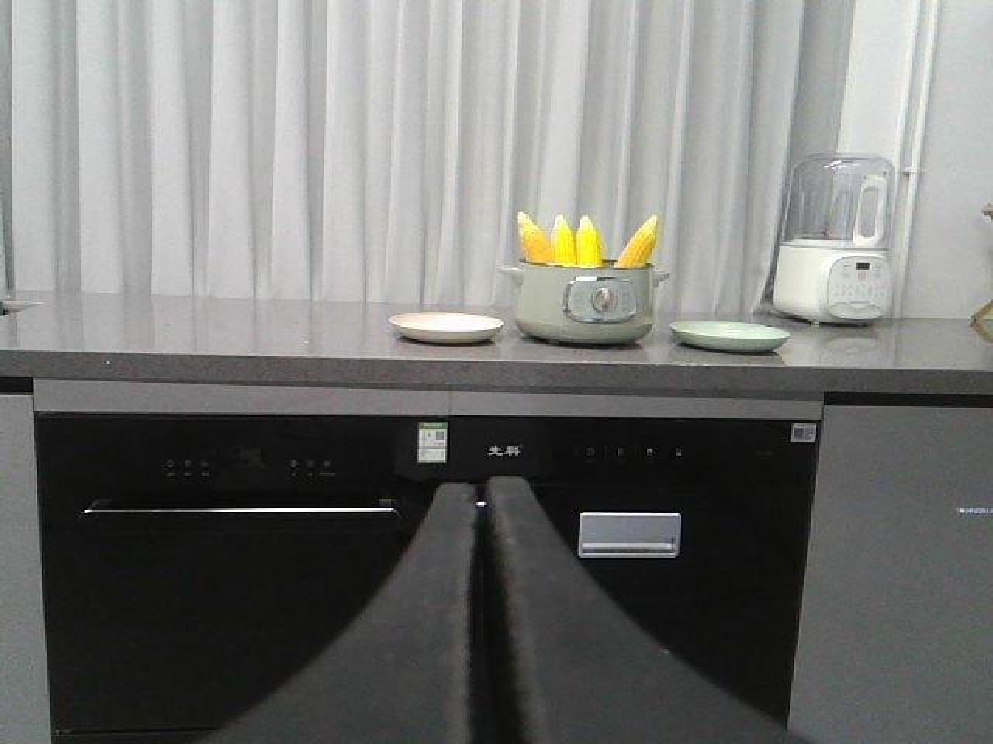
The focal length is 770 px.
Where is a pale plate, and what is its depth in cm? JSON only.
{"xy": [708, 334], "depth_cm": 138.4}
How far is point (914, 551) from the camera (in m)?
1.261
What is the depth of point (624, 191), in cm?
172.0
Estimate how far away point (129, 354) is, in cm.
108.2
